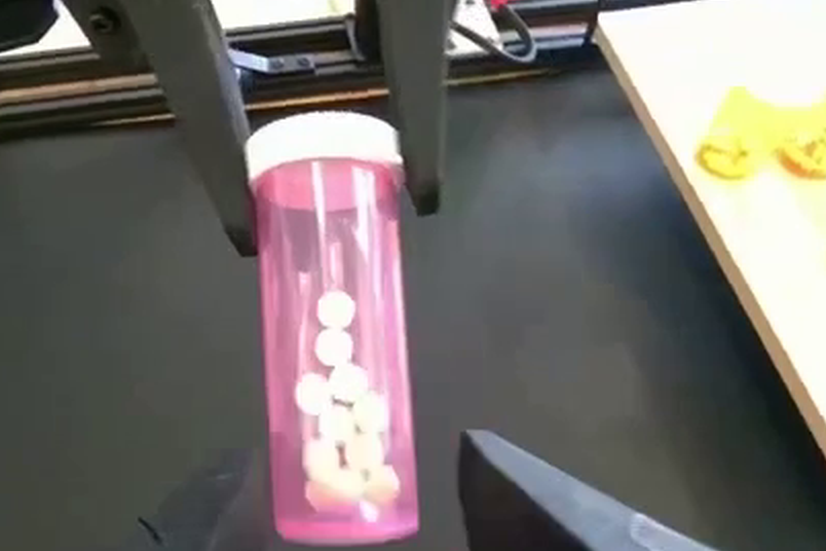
The distance from the camera to the translucent pink cylindrical medicine bottle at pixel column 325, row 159 is 9.7 centimeters.
The gripper is lined up with the translucent pink cylindrical medicine bottle once it moves 0.9 centimeters to the left and 4.9 centimeters up.
